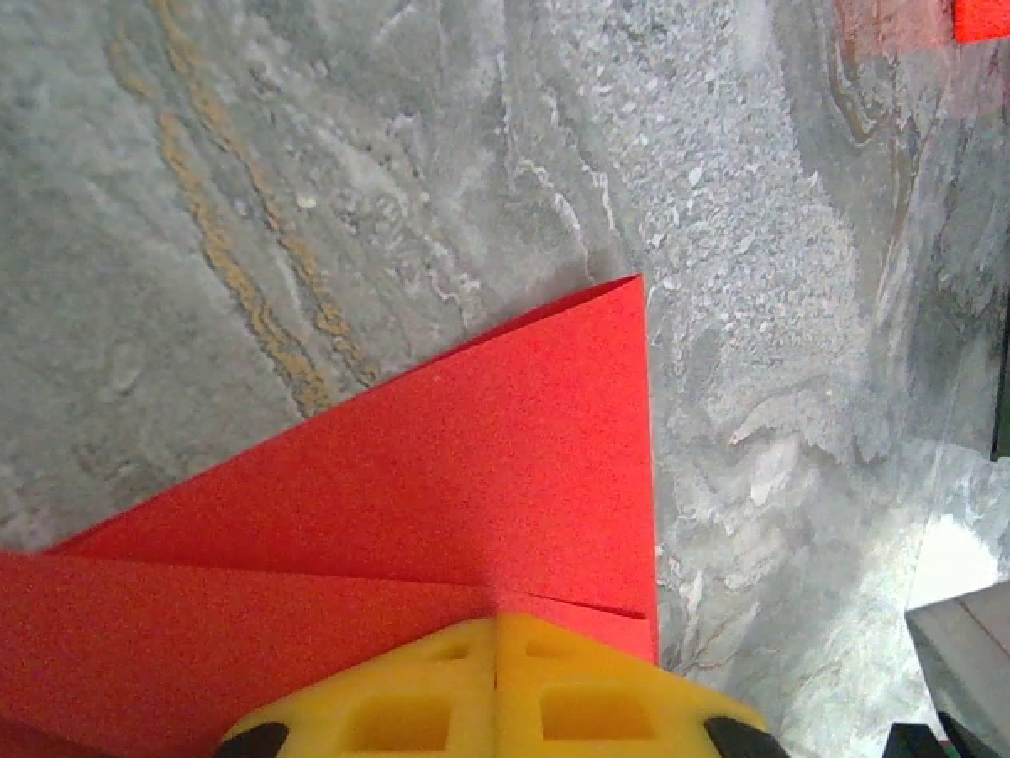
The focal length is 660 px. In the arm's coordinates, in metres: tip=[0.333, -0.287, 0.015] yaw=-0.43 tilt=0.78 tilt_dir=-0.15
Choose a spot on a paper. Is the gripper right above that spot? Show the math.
Paper: pixel (481, 486)
Going straight down, the gripper lands at: (482, 647)
Gap right in the image: about -0.003 m
Gap up in the image: about 0.027 m
Image right, in the arm's axes = (cos(yaw), sin(yaw)) = (cos(-0.43), sin(-0.43)) = (0.909, -0.417)
Image up, in the arm's axes = (-sin(yaw), cos(yaw)) = (0.417, 0.909)
Move = gap right * image right + gap up * image up = -0.003 * (0.909, -0.417) + 0.027 * (0.417, 0.909) = (0.009, 0.026) m
Target = tip + move = (0.333, -0.287) + (0.009, 0.026) = (0.342, -0.261) m
Length of the move = sqrt(0.009^2 + 0.026^2) = 0.028 m
Lined up (within 0.02 m)? 0.028 >= 0.02, so no
